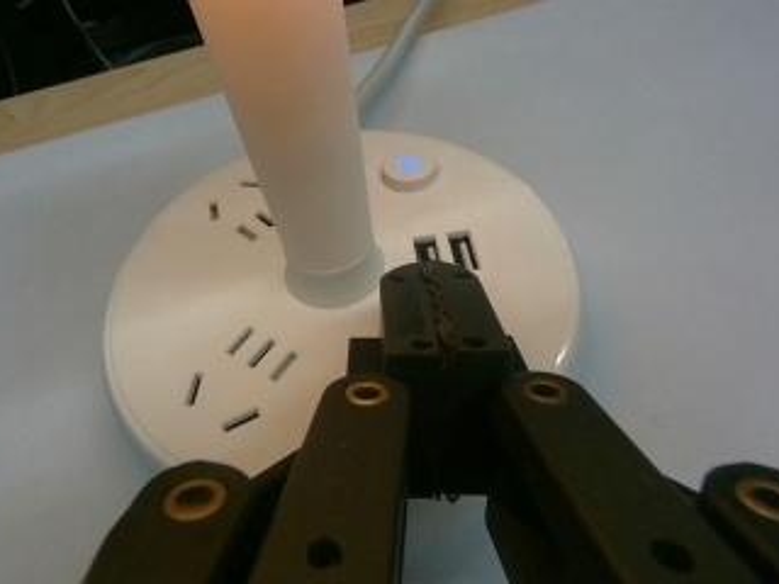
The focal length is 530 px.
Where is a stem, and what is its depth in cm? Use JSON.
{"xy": [303, 135], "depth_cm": 9.1}
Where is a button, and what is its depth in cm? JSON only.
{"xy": [412, 166], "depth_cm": 14.8}
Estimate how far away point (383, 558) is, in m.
0.048
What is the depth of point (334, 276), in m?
0.119
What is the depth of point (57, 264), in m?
0.187
